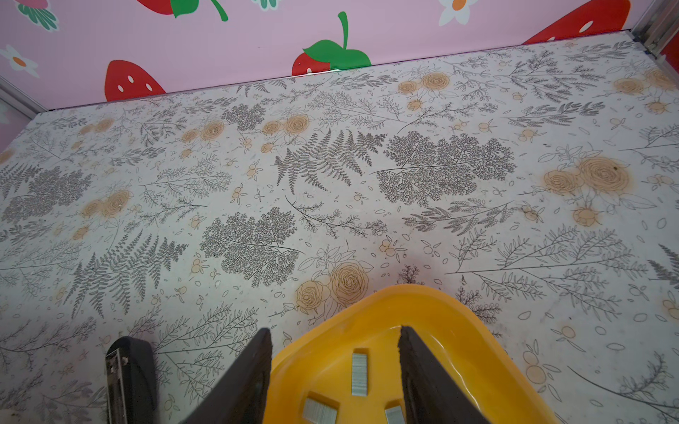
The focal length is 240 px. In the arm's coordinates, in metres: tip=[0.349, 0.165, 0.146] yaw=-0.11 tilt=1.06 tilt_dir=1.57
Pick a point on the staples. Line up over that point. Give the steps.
Staples: pixel (359, 375)
Spot straight below the gripper: (361, 357)
Gap right in the picture: about -0.003 m
Gap up in the picture: about -0.011 m
Picture right, in the arm's axes = (cos(yaw), sin(yaw)) = (cos(-0.11), sin(-0.11)) = (0.994, -0.110)
Picture up, in the arm's axes = (-sin(yaw), cos(yaw)) = (0.110, 0.994)
Move = gap right * picture right + gap up * picture up = -0.003 * (0.994, -0.110) + (-0.011) * (0.110, 0.994) = (-0.004, -0.011) m
New position = tip + move = (0.349, 0.165) + (-0.004, -0.011) = (0.345, 0.154) m
Length of the move = sqrt((-0.004)^2 + (-0.011)^2) = 0.012 m
Lined up before the move (within 0.02 m)? 0.012 < 0.02, so yes
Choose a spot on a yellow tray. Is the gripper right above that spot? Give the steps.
Yellow tray: pixel (458, 331)
Spot straight below the gripper: (361, 357)
Gap right in the picture: about 0.071 m
Gap up in the picture: about 0.012 m
Picture right, in the arm's axes = (cos(yaw), sin(yaw)) = (cos(-0.11), sin(-0.11)) = (0.994, -0.110)
Picture up, in the arm's axes = (-sin(yaw), cos(yaw)) = (0.110, 0.994)
Move = gap right * picture right + gap up * picture up = 0.071 * (0.994, -0.110) + 0.012 * (0.110, 0.994) = (0.072, 0.004) m
New position = tip + move = (0.349, 0.165) + (0.072, 0.004) = (0.421, 0.169) m
Length of the move = sqrt(0.072^2 + 0.004^2) = 0.072 m
Lined up (within 0.02 m)? 0.072 >= 0.02, so no
